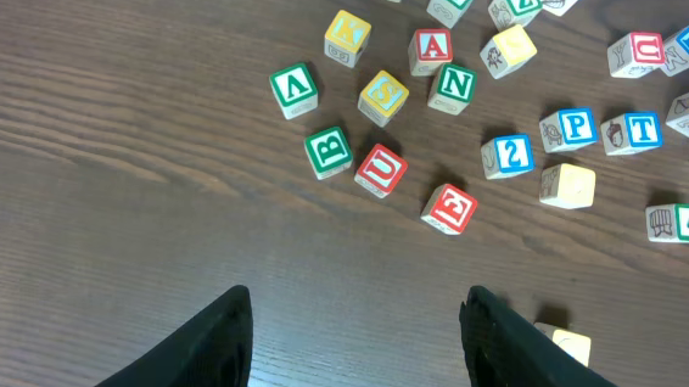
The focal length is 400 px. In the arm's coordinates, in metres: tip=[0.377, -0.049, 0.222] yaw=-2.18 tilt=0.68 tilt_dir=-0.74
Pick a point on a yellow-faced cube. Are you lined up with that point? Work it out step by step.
Yellow-faced cube: at (567, 180)
Going straight down, the gripper lands at: (322, 273)
Gap right in the picture ≈ 0.194 m
Gap up in the picture ≈ 0.075 m
Picture right, in the arm's axes = (cos(yaw), sin(yaw)) = (cos(-2.18), sin(-2.18)) = (-0.572, -0.820)
Picture up, in the arm's axes = (-sin(yaw), cos(yaw)) = (0.820, -0.572)
Move = gap right × picture right + gap up × picture up = 0.194 × (-0.572, -0.820) + 0.075 × (0.820, -0.572) = (-0.049, -0.202) m
Target = tip + move = (0.377, -0.049) + (-0.049, -0.202) = (0.328, -0.251) m
Length of the move = √((-0.049)² + (-0.202)²) = 0.208 m
Lined up (within 0.02 m)? 0.208 ≥ 0.02, so no
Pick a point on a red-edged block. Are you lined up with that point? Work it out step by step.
Red-edged block: at (384, 167)
Going straight down, the gripper lands at: (322, 273)
Gap right in the picture ≈ 0.045 m
Gap up in the picture ≈ 0.081 m
Picture right, in the arm's axes = (cos(yaw), sin(yaw)) = (cos(-2.18), sin(-2.18)) = (-0.572, -0.820)
Picture up, in the arm's axes = (-sin(yaw), cos(yaw)) = (0.820, -0.572)
Move = gap right × picture right + gap up × picture up = 0.045 × (-0.572, -0.820) + 0.081 × (0.820, -0.572) = (0.041, -0.083) m
Target = tip + move = (0.377, -0.049) + (0.041, -0.083) = (0.418, -0.132) m
Length of the move = √(0.041² + (-0.083)²) = 0.093 m
Lined up (within 0.02 m)? 0.093 ≥ 0.02, so no
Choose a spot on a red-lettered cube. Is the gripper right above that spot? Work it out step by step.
Red-lettered cube: at (430, 51)
Going straight down, the gripper lands at: (322, 273)
Gap right in the picture ≈ 0.084 m
Gap up in the picture ≈ 0.180 m
Picture right, in the arm's axes = (cos(yaw), sin(yaw)) = (cos(-2.18), sin(-2.18)) = (-0.572, -0.820)
Picture up, in the arm's axes = (-sin(yaw), cos(yaw)) = (0.820, -0.572)
Move = gap right × picture right + gap up × picture up = 0.084 × (-0.572, -0.820) + 0.180 × (0.820, -0.572) = (0.100, -0.172) m
Target = tip + move = (0.377, -0.049) + (0.100, -0.172) = (0.477, -0.221) m
Length of the move = √(0.100² + (-0.172)²) = 0.199 m
Lined up (within 0.02 m)? 0.199 ≥ 0.02, so no
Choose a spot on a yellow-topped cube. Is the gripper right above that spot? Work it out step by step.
Yellow-topped cube: at (346, 37)
Going straight down, the gripper lands at: (322, 273)
Gap right in the picture ≈ 0.014 m
Gap up in the picture ≈ 0.189 m
Picture right, in the arm's axes = (cos(yaw), sin(yaw)) = (cos(-2.18), sin(-2.18)) = (-0.572, -0.820)
Picture up, in the arm's axes = (-sin(yaw), cos(yaw)) = (0.820, -0.572)
Move = gap right × picture right + gap up × picture up = 0.014 × (-0.572, -0.820) + 0.189 × (0.820, -0.572) = (0.147, -0.120) m
Target = tip + move = (0.377, -0.049) + (0.147, -0.120) = (0.524, -0.169) m
Length of the move = √(0.147² + (-0.120)²) = 0.190 m
Lined up (within 0.02 m)? 0.190 ≥ 0.02, so no
